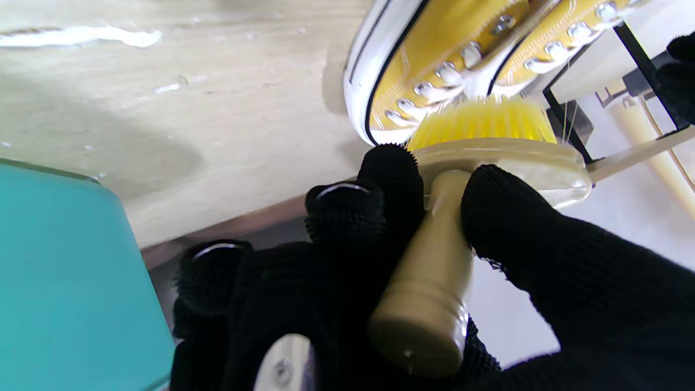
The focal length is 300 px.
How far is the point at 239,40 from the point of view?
0.501 ft

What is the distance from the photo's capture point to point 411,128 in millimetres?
232

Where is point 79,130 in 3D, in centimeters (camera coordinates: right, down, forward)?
(-15.2, -3.5, 16.1)

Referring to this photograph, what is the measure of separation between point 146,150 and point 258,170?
122mm

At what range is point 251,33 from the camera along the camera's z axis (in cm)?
15.2

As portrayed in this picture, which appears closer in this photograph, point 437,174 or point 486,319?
point 437,174

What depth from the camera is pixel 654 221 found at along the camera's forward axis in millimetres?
689

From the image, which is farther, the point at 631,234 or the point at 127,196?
the point at 631,234

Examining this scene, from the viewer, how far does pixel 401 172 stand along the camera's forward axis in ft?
0.28

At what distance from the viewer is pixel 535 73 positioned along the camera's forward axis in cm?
24.4

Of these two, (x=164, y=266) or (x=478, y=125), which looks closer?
(x=478, y=125)

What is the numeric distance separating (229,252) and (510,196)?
0.240 feet

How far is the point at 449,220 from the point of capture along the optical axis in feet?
0.28

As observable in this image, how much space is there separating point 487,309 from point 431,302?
52.7 centimetres

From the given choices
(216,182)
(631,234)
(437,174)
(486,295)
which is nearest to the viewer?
(437,174)

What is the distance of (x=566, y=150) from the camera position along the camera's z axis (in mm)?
108

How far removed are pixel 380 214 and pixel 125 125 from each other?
179mm

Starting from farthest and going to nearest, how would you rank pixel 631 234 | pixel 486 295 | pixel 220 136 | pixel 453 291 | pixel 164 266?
1. pixel 631 234
2. pixel 486 295
3. pixel 164 266
4. pixel 220 136
5. pixel 453 291

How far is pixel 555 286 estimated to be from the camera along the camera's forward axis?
0.199 feet

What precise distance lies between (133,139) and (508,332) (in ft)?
1.91

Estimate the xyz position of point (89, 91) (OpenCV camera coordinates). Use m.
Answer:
(-0.129, -0.049, 0.142)

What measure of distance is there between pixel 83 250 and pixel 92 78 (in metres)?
0.11

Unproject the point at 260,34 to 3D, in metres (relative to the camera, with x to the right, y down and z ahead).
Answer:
(-0.049, -0.083, 0.155)
